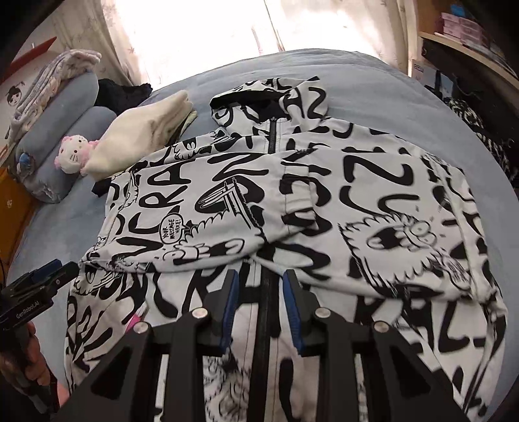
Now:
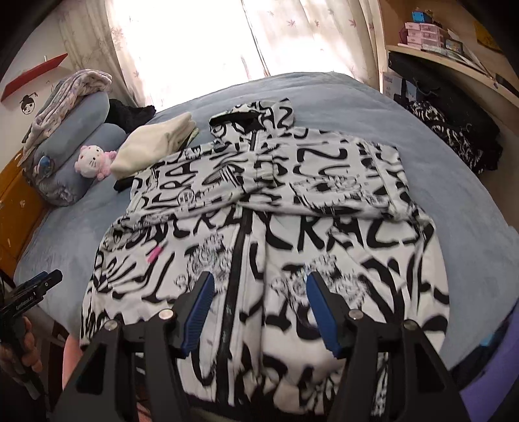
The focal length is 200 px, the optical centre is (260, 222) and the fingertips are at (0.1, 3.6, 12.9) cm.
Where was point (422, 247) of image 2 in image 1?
[489, 350]
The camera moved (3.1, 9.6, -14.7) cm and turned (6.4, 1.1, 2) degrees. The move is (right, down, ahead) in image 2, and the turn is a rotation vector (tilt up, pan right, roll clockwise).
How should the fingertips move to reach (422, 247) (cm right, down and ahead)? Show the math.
In image 1: (489, 350)
Lens distortion: too large to triangulate
Estimated depth ~ 18.9 cm
Right of the camera ~ 20.4 cm
Down from the camera ~ 3.1 cm
Offset = (right, down, depth) - fingertips = (20.4, 3.1, 18.9) - (0.1, 3.6, 12.9) = (20.3, -0.5, 6.0) cm
Is that point where the fingertips would close? no
